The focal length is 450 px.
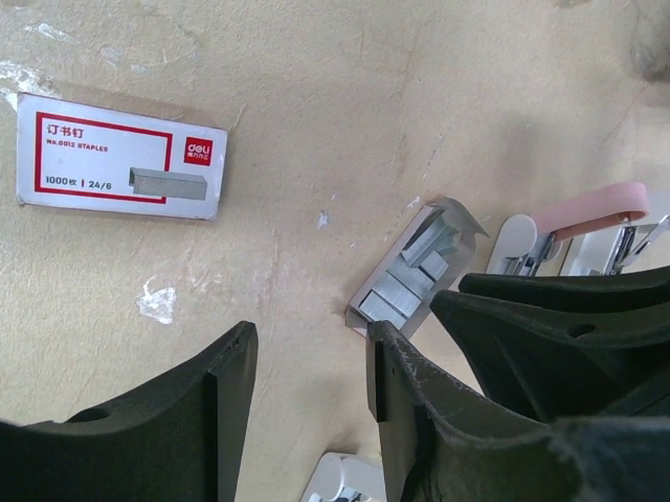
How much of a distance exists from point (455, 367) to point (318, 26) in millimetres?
221

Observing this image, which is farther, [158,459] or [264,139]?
[264,139]

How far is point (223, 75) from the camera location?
18.5 centimetres

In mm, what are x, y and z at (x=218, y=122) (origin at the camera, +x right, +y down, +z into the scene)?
(-49, -54, 189)

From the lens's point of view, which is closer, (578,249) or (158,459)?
(158,459)

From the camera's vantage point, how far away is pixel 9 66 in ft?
0.507

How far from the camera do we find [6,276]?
0.172m

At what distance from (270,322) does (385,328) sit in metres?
0.105

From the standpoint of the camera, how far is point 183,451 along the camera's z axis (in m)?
0.073

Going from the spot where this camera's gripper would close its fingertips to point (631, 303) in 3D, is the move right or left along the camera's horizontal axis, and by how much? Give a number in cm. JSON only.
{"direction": "right", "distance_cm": 11.4}

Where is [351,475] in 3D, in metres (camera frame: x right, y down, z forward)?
(0.009, 0.124, 0.247)

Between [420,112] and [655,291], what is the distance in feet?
0.436

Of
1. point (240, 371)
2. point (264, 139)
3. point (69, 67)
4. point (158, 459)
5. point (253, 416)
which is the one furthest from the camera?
point (253, 416)

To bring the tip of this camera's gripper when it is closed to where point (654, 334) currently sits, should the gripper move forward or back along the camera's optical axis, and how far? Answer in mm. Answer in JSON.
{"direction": "back", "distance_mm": 26}

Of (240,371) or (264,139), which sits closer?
(240,371)

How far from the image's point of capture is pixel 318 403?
0.256 m

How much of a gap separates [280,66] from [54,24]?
8.2cm

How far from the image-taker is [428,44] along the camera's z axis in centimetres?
22.1

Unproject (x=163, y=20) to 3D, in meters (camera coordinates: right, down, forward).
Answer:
(-0.065, -0.087, 0.170)

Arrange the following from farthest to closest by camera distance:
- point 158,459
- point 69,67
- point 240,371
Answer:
point 69,67 > point 240,371 > point 158,459

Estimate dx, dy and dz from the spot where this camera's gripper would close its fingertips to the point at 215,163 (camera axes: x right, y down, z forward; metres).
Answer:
(-0.041, -0.061, 0.029)

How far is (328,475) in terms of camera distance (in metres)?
0.258

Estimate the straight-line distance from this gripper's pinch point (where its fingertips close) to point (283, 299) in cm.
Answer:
8.1

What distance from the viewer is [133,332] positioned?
19.9 cm

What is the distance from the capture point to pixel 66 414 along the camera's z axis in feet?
0.645

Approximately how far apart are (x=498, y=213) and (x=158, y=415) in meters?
0.245

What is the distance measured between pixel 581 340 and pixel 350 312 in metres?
0.125
